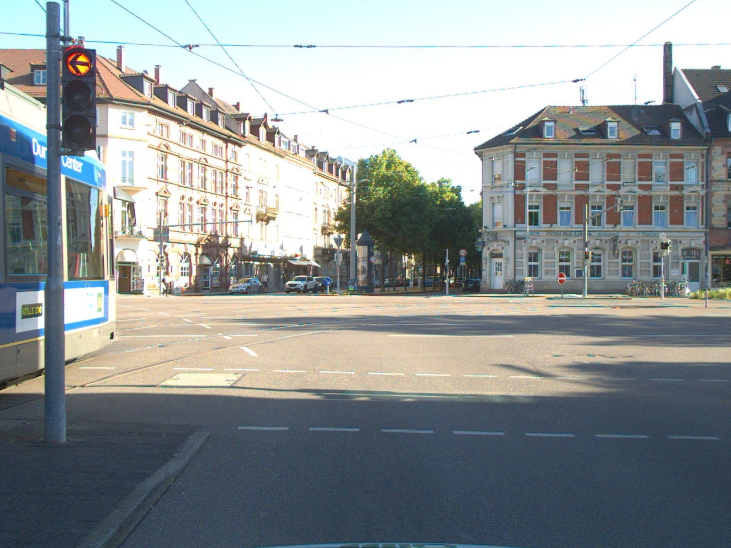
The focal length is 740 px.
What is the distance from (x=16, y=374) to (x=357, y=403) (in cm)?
366

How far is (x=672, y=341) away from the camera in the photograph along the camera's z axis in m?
16.2

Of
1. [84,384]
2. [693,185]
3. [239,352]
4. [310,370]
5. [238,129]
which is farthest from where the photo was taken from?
[238,129]

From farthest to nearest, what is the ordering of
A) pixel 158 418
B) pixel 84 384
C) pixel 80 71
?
pixel 84 384 > pixel 158 418 > pixel 80 71

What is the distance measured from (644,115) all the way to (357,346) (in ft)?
179

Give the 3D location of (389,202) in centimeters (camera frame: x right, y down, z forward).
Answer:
(210, -608, 6615)

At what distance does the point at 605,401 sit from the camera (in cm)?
888

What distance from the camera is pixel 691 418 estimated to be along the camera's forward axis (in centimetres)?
804

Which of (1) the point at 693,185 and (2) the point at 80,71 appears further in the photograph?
(1) the point at 693,185

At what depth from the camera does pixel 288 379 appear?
9.84 meters

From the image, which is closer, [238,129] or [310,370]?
[310,370]

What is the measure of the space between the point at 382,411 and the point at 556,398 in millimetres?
2364

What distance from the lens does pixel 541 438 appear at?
6893mm

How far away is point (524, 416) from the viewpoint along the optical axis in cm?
794

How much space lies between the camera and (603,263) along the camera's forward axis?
58.4m

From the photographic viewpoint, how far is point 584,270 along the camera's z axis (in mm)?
53109

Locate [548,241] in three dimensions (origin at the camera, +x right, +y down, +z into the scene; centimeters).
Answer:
(1436, -246, 5802)

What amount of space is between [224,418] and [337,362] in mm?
4512

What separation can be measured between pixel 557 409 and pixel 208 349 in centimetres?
718

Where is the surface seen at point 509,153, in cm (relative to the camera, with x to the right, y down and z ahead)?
(1133, -904, 5800)

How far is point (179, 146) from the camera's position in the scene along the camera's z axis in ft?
210

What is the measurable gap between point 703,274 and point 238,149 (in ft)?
147

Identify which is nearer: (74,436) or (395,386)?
(74,436)
